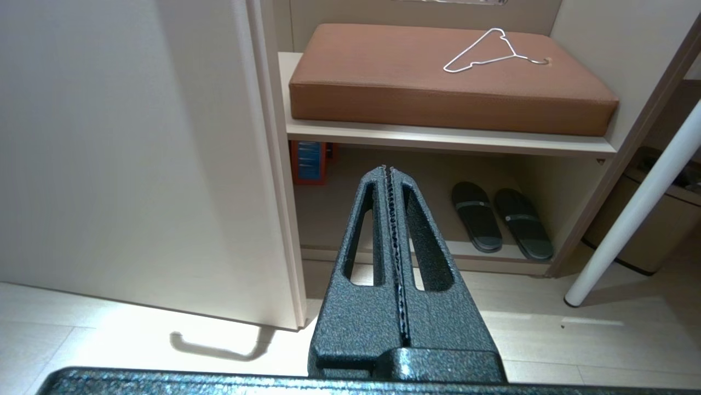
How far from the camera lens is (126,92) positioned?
1.655 feet

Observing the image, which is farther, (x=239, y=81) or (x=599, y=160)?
(x=599, y=160)

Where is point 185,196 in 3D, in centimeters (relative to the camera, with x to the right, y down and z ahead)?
(-29.4, -0.3, 62.4)

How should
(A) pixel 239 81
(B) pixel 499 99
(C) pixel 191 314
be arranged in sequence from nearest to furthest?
(A) pixel 239 81
(B) pixel 499 99
(C) pixel 191 314

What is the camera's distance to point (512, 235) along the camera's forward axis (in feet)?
3.332

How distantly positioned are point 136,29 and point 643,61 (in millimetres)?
840

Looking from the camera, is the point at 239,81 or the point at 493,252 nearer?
the point at 239,81

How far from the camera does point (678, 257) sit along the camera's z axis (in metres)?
1.048

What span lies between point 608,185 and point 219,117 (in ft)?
2.629

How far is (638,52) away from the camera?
0.664 meters

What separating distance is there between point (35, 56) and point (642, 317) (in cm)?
137.0

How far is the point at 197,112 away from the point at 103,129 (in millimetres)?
179

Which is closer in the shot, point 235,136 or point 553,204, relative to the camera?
point 235,136

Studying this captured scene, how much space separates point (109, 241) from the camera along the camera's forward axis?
751mm

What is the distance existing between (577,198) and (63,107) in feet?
3.416

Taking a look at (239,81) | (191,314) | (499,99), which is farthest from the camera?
(191,314)

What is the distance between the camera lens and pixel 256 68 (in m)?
0.451

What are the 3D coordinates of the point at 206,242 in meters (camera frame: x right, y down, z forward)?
(-0.286, 0.086, 0.699)

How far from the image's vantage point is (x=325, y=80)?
748mm

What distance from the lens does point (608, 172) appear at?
2.452 ft

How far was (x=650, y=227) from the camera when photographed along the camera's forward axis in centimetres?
94.7

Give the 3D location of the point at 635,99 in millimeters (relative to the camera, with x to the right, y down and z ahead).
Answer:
(541, -189, 666)

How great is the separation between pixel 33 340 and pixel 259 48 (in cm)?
92.8
